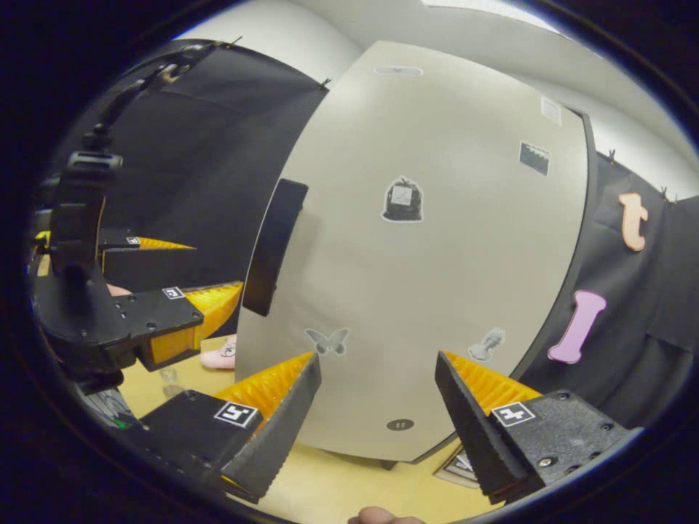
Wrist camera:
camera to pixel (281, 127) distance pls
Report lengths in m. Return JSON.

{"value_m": 0.320}

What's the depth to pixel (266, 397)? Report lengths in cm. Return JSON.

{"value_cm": 8.9}

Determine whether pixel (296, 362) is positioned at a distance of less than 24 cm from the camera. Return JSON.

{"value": true}

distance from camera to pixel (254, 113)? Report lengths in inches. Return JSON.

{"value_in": 12.5}

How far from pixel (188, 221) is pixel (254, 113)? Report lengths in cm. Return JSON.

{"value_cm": 24.5}

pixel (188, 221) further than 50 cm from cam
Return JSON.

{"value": false}

